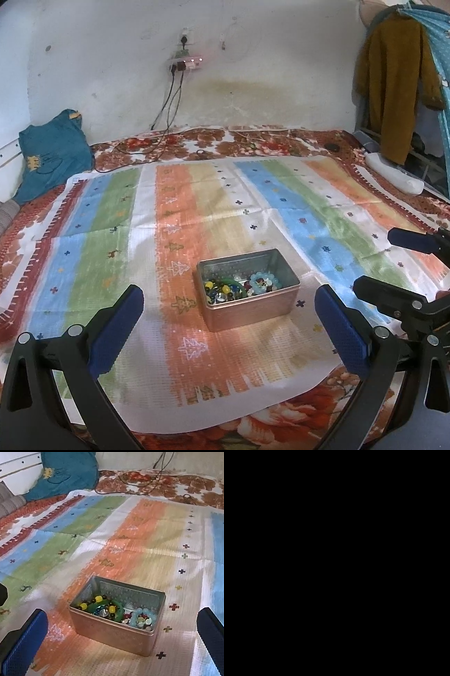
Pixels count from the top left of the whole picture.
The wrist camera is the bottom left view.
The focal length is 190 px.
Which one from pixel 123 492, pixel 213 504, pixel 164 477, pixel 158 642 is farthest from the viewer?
pixel 164 477

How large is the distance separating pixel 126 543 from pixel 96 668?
1.228 ft

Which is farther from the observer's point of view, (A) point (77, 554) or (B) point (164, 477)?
(B) point (164, 477)

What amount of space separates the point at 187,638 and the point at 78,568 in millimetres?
301

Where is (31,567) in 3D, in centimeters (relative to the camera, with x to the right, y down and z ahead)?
(-21.7, 1.1, 48.4)

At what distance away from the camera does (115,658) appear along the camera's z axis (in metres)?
0.28

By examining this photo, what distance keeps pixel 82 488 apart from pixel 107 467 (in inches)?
13.30

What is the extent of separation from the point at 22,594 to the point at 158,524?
484 mm

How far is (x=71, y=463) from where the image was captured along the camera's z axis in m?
1.08

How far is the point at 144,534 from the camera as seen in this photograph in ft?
1.93

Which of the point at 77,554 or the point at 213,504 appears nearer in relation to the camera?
the point at 77,554

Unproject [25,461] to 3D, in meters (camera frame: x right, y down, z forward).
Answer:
(-0.598, -0.681, 1.052)

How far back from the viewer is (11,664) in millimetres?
67

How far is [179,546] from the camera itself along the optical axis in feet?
1.69

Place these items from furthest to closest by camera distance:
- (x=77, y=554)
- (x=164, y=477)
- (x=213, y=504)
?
(x=164, y=477) > (x=213, y=504) > (x=77, y=554)

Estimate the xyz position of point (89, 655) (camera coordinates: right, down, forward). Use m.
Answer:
(-0.039, 0.147, 0.282)

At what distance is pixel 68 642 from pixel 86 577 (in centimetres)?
17.2

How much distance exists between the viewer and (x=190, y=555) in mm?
477

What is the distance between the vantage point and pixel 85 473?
1.03 meters

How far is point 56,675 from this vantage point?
24.1 cm

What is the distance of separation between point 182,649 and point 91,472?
1073mm

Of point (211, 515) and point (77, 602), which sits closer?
point (77, 602)

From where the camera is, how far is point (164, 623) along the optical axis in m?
0.33
